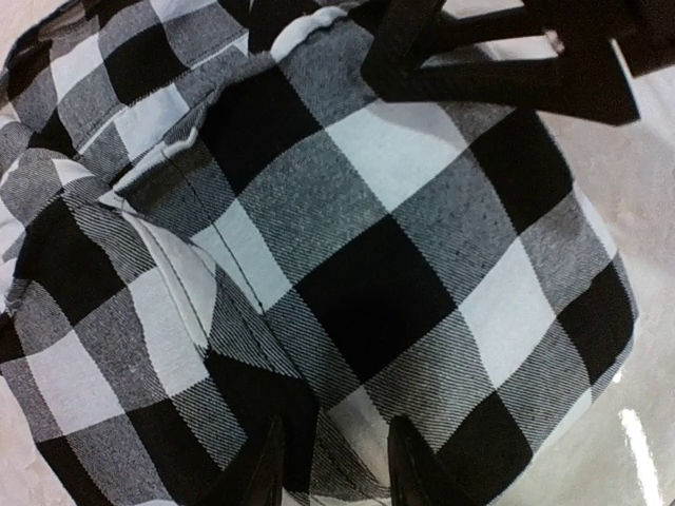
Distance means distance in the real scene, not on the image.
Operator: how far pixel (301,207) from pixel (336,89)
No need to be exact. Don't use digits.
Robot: two inches
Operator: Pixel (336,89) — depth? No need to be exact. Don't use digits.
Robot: five inches
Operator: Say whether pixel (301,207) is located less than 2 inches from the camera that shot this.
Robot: no
